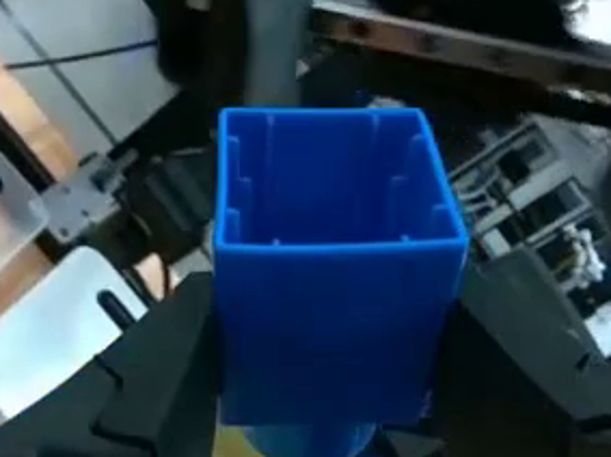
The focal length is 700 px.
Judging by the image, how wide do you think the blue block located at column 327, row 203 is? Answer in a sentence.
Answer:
Measured across, the blue block located at column 327, row 203 comes to 0.030 m.
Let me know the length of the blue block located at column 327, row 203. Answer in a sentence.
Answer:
From one end to the other, the blue block located at column 327, row 203 is roughly 0.050 m.
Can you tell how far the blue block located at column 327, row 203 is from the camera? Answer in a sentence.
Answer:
The blue block located at column 327, row 203 sits 0.111 m from the camera.
